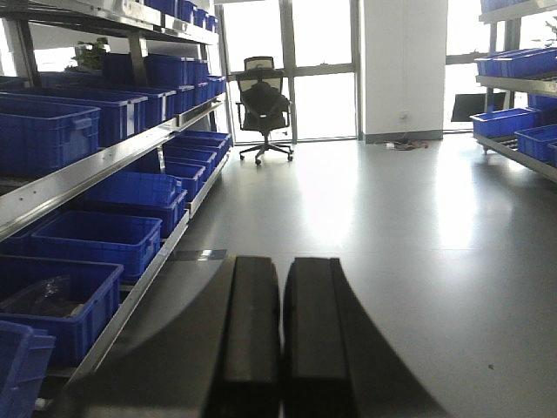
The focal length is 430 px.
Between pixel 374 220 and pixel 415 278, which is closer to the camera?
pixel 415 278

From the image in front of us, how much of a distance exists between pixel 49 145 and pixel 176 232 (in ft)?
3.557

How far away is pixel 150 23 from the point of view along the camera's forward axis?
72.50 inches

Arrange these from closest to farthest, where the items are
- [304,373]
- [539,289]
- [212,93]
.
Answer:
[304,373]
[539,289]
[212,93]

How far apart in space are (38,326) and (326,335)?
4.095 ft

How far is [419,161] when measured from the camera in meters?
4.079

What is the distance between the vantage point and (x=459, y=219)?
2.647m

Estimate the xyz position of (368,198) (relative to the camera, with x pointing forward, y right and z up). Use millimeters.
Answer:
(3132, 730, -70)

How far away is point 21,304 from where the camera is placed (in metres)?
1.282

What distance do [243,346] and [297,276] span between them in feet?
0.080

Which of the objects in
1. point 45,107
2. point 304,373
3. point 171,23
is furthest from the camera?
point 171,23

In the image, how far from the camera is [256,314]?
92 mm

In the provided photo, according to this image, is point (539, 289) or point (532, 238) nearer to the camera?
point (539, 289)

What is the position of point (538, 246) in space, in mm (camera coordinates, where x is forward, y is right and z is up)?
(2222, 1388, -301)

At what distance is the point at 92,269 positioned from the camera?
1450 mm

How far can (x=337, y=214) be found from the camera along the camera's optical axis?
9.354ft

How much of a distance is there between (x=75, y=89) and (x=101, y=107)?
1.353ft

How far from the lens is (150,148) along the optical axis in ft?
6.409

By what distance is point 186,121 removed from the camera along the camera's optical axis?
2.619 metres

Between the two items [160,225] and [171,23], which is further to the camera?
[171,23]

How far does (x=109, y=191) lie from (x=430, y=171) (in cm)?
274.8

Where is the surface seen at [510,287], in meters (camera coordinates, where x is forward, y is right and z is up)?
(1.866, 1.045, -0.429)

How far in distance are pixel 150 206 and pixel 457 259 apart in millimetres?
1523
